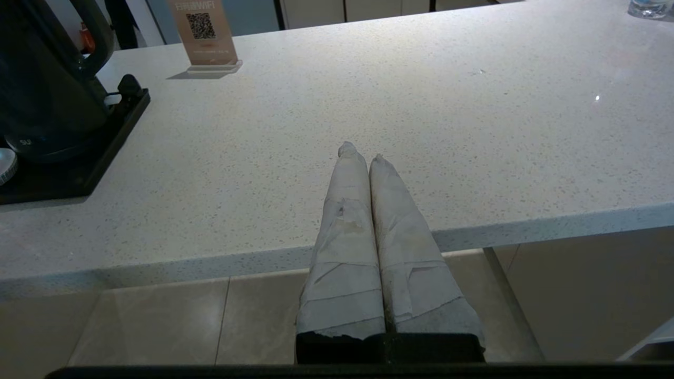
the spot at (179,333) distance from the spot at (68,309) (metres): 0.39
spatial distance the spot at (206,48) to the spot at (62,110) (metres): 0.27
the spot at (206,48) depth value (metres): 0.62
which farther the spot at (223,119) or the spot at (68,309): spot at (68,309)
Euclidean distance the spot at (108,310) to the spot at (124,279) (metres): 1.21
